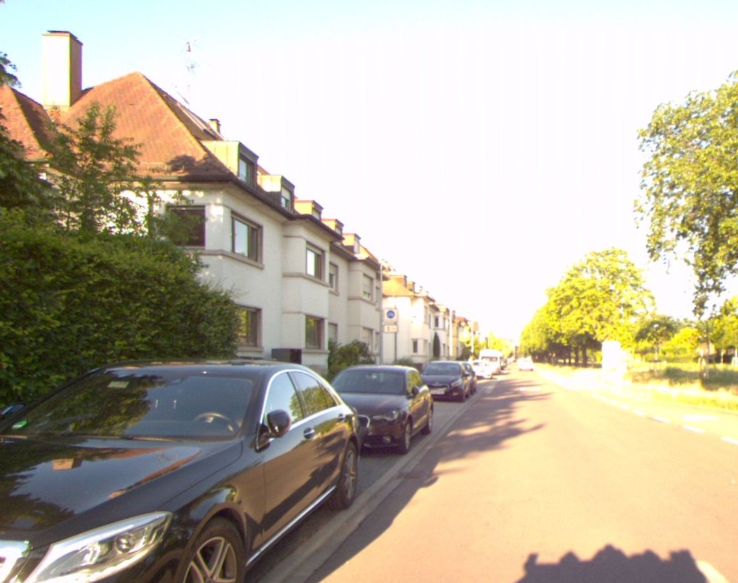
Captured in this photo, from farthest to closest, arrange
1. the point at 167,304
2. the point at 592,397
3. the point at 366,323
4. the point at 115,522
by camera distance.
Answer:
1. the point at 366,323
2. the point at 592,397
3. the point at 167,304
4. the point at 115,522

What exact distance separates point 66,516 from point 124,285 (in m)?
7.38

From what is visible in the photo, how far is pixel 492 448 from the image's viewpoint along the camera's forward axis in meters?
10.5

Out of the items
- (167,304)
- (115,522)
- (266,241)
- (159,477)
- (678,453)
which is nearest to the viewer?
(115,522)

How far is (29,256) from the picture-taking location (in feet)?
28.7

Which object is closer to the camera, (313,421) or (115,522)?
(115,522)

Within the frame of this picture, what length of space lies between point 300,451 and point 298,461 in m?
0.15

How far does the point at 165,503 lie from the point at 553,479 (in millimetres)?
5563

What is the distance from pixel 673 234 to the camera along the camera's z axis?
16718mm

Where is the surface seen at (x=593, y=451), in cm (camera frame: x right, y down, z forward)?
(385, 273, 938)

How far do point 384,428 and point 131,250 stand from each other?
6518mm

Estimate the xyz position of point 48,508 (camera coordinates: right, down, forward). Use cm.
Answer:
(-144, 105, 322)

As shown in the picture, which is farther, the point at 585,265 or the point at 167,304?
the point at 585,265

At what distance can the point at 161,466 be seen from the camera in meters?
4.01

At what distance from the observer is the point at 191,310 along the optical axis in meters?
11.9

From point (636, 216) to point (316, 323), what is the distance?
568 inches

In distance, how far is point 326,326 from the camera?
27757mm

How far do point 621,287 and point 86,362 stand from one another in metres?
49.9

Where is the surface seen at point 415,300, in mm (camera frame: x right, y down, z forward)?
(4642, 768, 53422)

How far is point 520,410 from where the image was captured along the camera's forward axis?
17.4 meters

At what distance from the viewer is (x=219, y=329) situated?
42.0 ft

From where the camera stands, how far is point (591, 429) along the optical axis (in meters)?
12.2

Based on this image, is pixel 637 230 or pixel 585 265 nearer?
pixel 637 230
